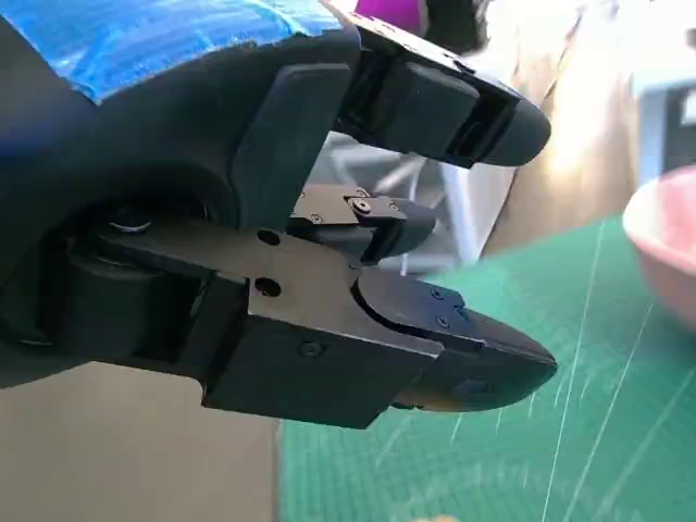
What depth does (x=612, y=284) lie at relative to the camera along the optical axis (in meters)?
0.41

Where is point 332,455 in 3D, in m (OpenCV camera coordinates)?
(-0.011, 0.147, 0.328)

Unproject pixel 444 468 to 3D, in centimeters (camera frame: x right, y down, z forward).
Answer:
(6.7, 14.1, 29.3)

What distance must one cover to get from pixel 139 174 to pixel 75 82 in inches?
0.49

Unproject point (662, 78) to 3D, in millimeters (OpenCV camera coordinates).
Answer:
(662, -387, 884)

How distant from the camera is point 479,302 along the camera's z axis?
43.8 centimetres

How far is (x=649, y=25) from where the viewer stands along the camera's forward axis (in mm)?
1045

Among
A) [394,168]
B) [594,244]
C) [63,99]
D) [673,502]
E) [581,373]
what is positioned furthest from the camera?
[394,168]

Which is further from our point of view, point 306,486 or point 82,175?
point 306,486

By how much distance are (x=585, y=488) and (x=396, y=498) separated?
11.7 centimetres

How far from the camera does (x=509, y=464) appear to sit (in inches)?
11.09

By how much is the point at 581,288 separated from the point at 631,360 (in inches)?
4.06

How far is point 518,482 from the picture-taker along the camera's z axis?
0.887 feet

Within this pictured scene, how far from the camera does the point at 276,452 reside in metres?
0.34

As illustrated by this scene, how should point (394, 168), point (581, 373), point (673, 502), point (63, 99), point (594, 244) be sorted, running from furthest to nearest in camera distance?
point (394, 168) → point (594, 244) → point (581, 373) → point (673, 502) → point (63, 99)

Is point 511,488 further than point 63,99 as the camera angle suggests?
Yes

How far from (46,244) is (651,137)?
119.7 cm

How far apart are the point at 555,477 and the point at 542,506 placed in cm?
2.1

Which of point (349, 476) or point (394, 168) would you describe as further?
point (394, 168)

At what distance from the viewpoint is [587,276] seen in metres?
0.43

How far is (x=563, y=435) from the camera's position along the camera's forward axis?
0.29 metres

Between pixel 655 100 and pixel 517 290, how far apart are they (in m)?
0.79

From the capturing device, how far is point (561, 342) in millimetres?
362
